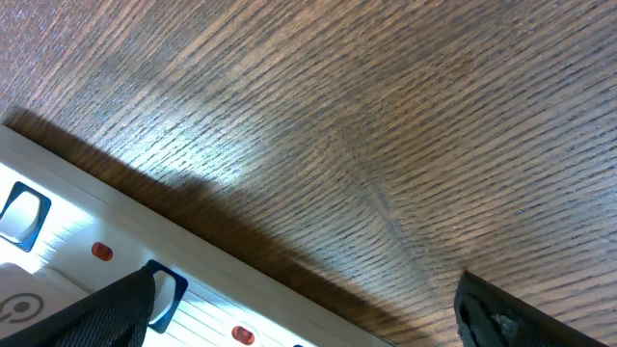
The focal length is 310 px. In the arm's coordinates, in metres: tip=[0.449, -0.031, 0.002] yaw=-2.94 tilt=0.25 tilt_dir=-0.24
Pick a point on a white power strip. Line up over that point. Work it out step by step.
White power strip: pixel (234, 298)
Spot straight below the gripper: (314, 260)
Gap right in the picture ≈ -0.022 m
Gap up in the picture ≈ -0.006 m
Picture right, in the arm's axes = (cos(yaw), sin(yaw)) = (cos(-2.94), sin(-2.94)) = (-0.980, -0.200)
Picture up, in the arm's axes = (-sin(yaw), cos(yaw)) = (0.200, -0.980)
Move = gap right · picture right + gap up · picture up = -0.022 · (-0.980, -0.200) + (-0.006) · (0.200, -0.980) = (0.020, 0.010) m
Target = tip + move = (0.449, -0.031) + (0.020, 0.010) = (0.469, -0.021) m
Length of the move = √(0.020² + 0.010²) = 0.022 m
Lined up to begin with (within 0.02 m)? 0.022 ≥ 0.02, so no
